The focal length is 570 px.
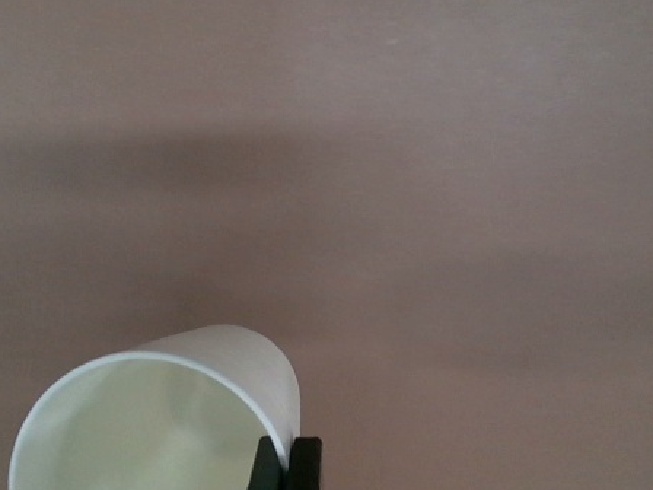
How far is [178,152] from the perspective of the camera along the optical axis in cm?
31.8

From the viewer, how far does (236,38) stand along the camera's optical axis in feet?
0.997

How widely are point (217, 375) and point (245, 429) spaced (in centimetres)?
9.4

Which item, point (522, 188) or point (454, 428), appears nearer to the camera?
point (522, 188)

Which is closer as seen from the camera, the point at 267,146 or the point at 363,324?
the point at 267,146

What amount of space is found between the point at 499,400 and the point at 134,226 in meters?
0.245

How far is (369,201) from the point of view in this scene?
1.058 feet

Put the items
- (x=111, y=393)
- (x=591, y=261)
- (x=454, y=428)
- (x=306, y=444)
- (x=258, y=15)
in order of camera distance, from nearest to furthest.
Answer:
(x=306, y=444) < (x=111, y=393) < (x=258, y=15) < (x=591, y=261) < (x=454, y=428)

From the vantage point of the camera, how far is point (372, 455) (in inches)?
14.13

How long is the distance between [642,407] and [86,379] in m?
0.329

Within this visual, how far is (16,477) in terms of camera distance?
0.150 metres

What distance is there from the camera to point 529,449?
356 millimetres

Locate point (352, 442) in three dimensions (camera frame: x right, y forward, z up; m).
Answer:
(0.016, 0.357, -0.127)

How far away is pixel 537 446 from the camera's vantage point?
35.5 cm

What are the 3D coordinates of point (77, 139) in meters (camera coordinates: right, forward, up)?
(-0.140, 0.318, 0.059)

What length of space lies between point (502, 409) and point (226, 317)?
181mm

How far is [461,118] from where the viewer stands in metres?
0.311

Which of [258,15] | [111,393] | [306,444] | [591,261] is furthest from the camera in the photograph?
[591,261]

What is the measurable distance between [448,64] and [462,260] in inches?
4.30

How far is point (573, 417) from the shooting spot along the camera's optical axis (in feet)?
1.148

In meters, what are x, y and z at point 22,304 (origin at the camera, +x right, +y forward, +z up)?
(-0.185, 0.341, -0.036)

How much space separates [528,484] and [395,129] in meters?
0.244
